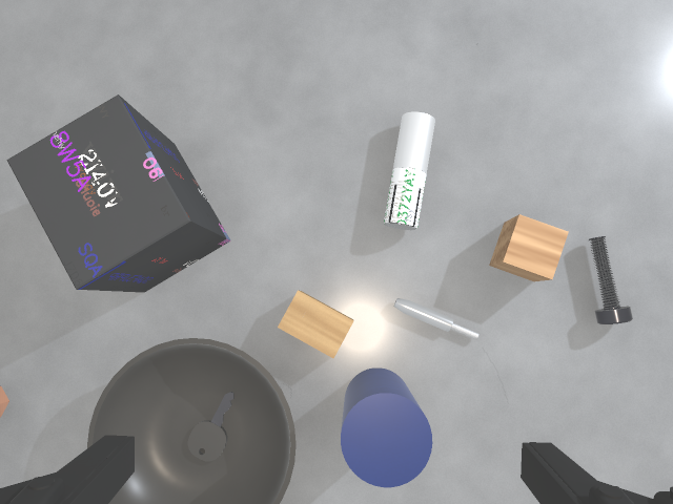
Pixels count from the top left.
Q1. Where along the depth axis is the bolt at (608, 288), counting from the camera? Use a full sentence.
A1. Relative to the camera, the bolt at (608, 288) sits at a depth of 29.1 cm.

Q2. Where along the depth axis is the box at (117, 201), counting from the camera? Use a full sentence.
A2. The distance from the camera to the box at (117, 201) is 24.0 cm.

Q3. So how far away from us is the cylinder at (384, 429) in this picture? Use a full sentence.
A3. The cylinder at (384, 429) is at a depth of 21.9 cm.

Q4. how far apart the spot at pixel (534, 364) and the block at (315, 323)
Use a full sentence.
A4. The straight-line distance between the spot at pixel (534, 364) and the block at (315, 323) is 13.7 cm.

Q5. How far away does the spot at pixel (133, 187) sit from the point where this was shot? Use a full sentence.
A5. The depth of the spot at pixel (133, 187) is 24.0 cm.

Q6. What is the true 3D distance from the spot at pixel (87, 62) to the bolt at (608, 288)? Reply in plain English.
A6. Straight-line distance, the spot at pixel (87, 62) to the bolt at (608, 288): 36.3 cm.

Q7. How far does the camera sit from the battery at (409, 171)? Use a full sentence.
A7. Seen from the camera, the battery at (409, 171) lies at a depth of 29.5 cm.

